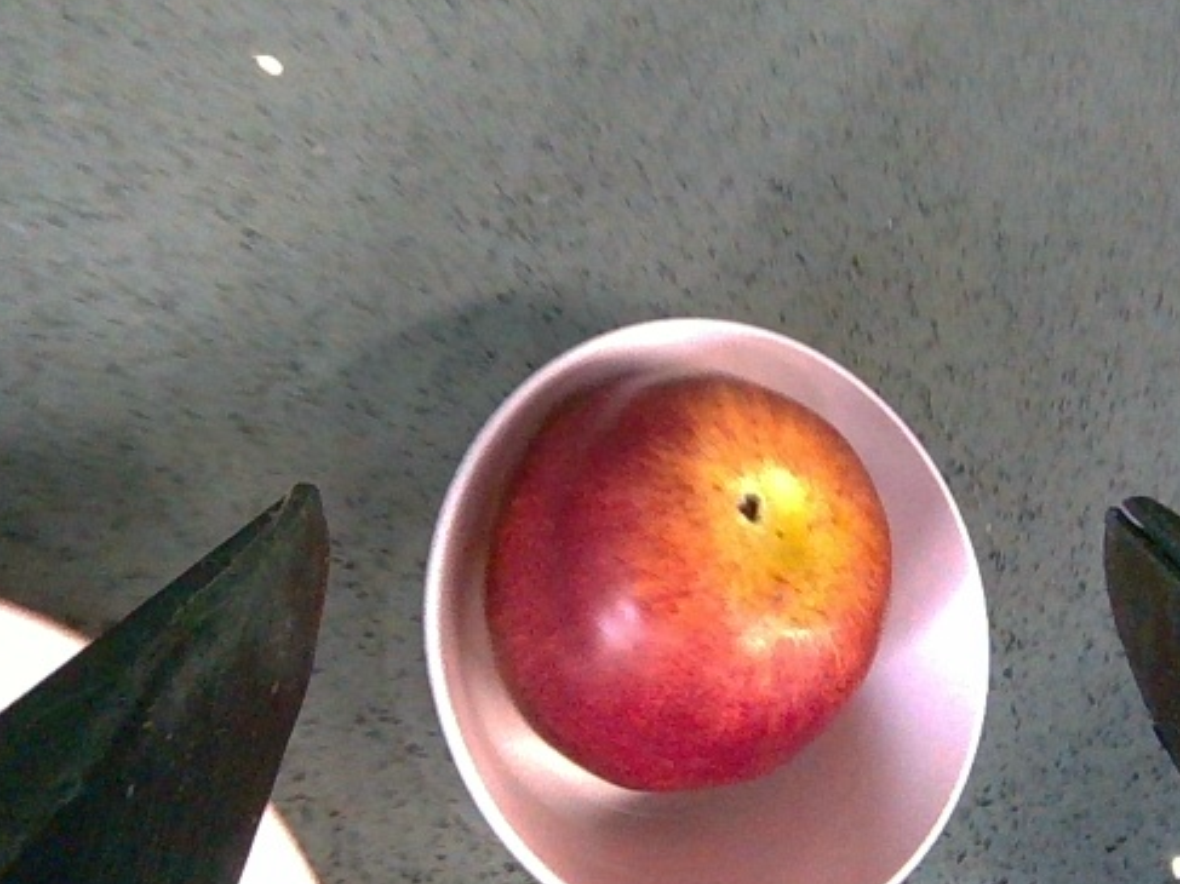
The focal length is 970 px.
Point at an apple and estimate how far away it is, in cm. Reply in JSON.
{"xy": [686, 570], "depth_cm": 15.2}
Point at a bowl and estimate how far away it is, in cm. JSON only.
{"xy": [849, 817], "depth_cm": 18.9}
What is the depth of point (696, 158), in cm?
28.0
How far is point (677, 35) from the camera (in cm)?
29.6
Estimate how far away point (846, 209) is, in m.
0.289
